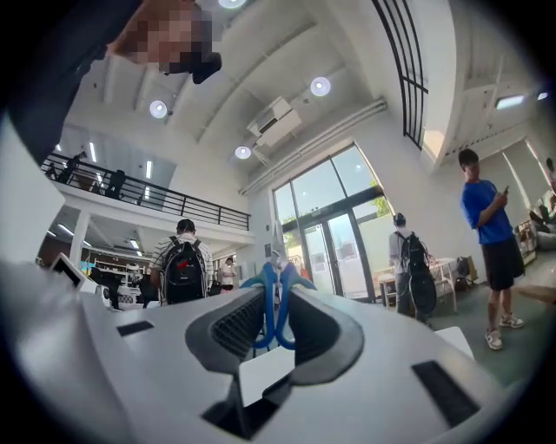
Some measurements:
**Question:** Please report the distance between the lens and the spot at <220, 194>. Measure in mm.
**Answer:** around 4814 mm

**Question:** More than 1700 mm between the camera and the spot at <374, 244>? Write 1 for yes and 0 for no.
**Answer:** 1

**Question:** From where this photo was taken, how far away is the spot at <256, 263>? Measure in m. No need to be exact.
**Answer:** around 4.72 m

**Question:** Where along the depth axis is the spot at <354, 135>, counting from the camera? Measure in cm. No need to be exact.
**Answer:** around 340 cm

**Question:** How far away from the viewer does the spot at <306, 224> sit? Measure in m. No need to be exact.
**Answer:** around 4.15 m

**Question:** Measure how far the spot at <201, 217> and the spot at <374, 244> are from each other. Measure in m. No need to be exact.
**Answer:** around 5.14 m

